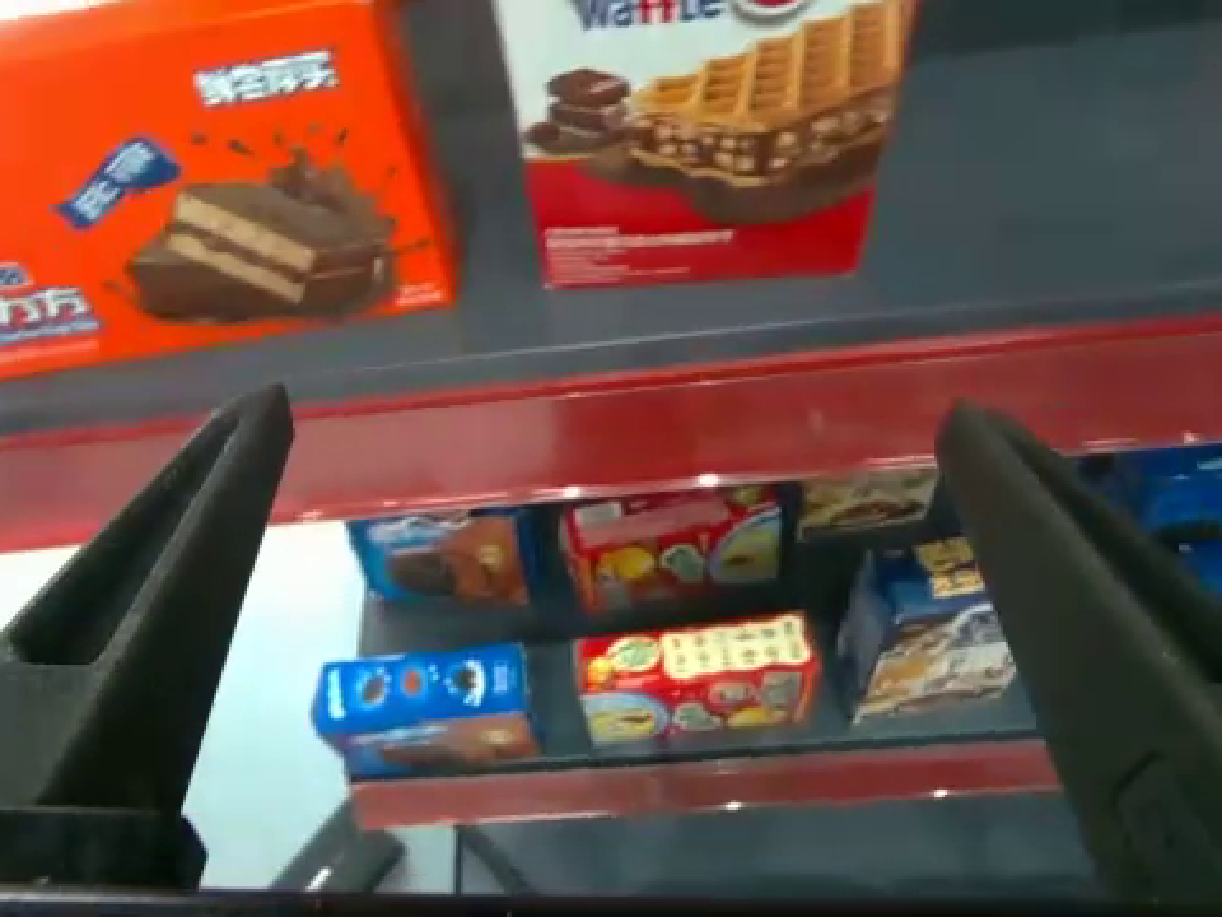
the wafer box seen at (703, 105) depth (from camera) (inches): 8.2
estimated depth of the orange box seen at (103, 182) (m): 0.215
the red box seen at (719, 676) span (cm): 14.3
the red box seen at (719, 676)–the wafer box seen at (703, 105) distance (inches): 14.8
